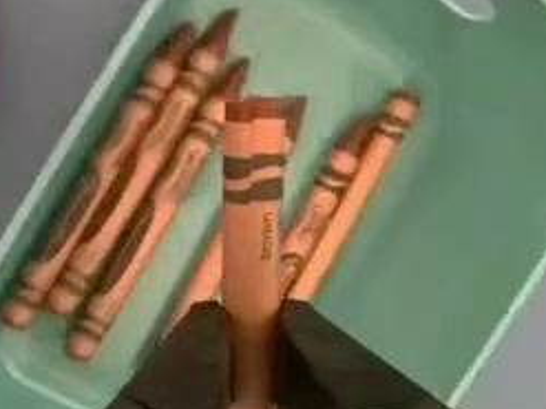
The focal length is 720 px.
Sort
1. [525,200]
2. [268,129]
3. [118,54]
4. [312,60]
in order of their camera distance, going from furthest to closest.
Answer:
[312,60] → [525,200] → [118,54] → [268,129]

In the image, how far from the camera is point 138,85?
0.594 ft

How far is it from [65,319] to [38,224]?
2.9 centimetres

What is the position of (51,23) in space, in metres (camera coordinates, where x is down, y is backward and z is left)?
(-0.046, -0.178, 0.056)

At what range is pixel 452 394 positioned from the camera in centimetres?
16.8

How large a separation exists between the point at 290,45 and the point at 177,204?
0.172 feet

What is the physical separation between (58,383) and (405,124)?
0.119m

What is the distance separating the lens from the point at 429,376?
17.5 centimetres

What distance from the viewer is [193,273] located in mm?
201

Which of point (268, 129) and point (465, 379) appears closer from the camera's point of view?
point (268, 129)

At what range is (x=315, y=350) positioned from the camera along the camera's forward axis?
85 mm

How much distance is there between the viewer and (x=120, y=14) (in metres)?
0.183

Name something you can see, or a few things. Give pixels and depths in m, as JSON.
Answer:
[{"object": "teal tray", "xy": [489, 151], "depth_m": 0.192}]

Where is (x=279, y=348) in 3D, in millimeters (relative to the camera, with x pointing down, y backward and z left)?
(19, -96, -1)

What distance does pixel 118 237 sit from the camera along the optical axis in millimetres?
185

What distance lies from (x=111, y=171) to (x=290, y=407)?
103mm

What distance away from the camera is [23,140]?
181 mm

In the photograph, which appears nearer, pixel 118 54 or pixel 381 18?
pixel 118 54
